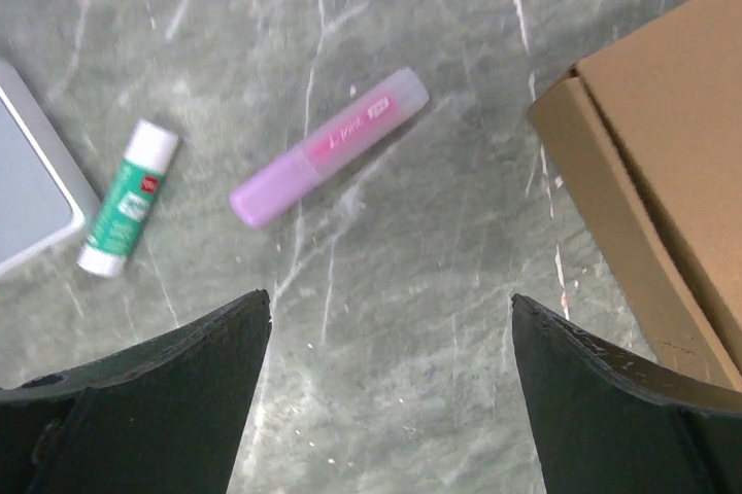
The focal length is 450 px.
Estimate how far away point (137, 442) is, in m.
0.077
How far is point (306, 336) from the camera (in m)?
0.250
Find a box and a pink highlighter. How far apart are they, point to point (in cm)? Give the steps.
Box: at (689, 124), depth ≈ 19.1 cm
Pink highlighter: at (382, 108), depth ≈ 23.2 cm
Difference in the image plane ≈ 13.7 cm
Depth difference = 23.2 - 19.1 = 4.1 cm
Total distance = sqrt(difference in the image plane^2 + depth difference^2) = sqrt(13.7^2 + 4.1^2) = 14.3 cm
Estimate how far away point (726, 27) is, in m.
0.191
